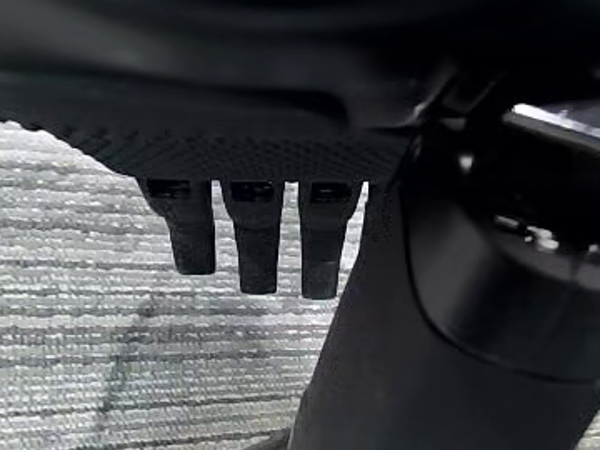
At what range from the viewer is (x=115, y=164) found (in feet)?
0.284

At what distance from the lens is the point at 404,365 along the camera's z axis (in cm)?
5.8

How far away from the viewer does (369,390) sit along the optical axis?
6.3 centimetres

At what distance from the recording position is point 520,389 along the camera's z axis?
0.175ft

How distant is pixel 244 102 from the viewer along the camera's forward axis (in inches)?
2.22

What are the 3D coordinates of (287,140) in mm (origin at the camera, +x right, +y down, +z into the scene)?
(-2, -11, 70)

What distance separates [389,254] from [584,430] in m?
0.032

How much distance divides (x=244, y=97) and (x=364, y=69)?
0.013m

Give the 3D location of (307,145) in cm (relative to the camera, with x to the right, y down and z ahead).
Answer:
(0.1, -1.1, 7.2)

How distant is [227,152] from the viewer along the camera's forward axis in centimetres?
7.8

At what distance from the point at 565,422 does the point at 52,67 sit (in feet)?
0.216

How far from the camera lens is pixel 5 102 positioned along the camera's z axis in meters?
0.058

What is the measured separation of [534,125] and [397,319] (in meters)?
0.025

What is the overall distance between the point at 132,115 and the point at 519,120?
0.043 metres

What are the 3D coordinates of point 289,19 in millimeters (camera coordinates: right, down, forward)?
(-1, -18, 47)

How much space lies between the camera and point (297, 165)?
0.265 feet

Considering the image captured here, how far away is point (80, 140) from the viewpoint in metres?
0.074
